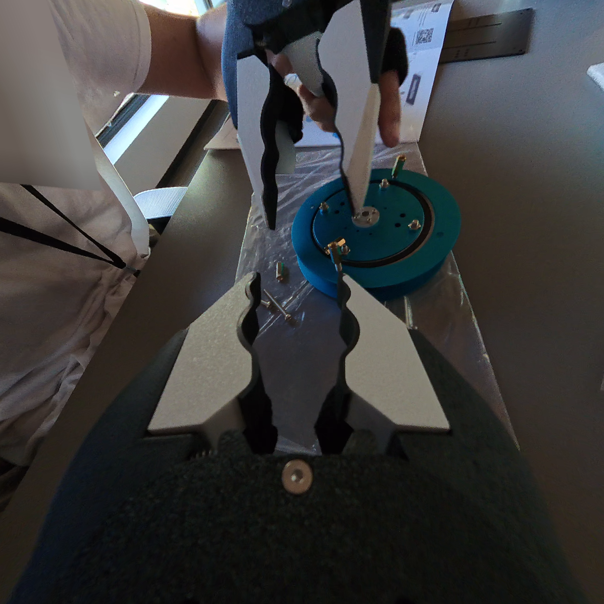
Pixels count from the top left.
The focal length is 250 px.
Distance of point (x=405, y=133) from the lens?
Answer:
273 millimetres
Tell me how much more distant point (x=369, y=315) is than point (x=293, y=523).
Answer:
57 millimetres
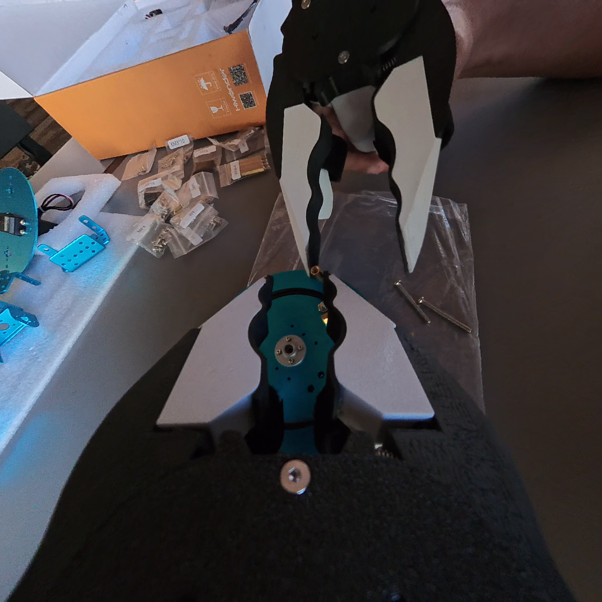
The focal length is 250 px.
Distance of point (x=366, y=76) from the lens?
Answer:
138 millimetres
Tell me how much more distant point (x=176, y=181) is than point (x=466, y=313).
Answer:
101 millimetres
